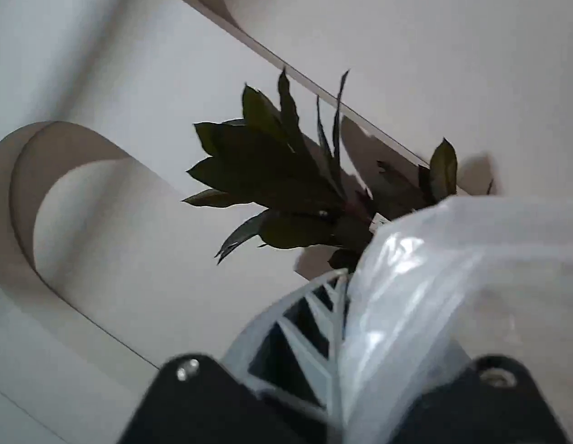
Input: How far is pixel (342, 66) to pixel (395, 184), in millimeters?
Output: That's roughly 451 millimeters.
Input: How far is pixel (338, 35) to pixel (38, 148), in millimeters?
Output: That's roughly 1182 millimeters.
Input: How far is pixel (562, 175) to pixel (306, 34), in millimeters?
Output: That's roughly 979 millimeters.
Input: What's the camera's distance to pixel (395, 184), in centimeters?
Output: 121.4 centimeters or so.
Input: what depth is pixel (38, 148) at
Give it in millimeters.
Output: 1666 millimeters.
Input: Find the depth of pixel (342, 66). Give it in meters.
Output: Approximately 1.376 meters.
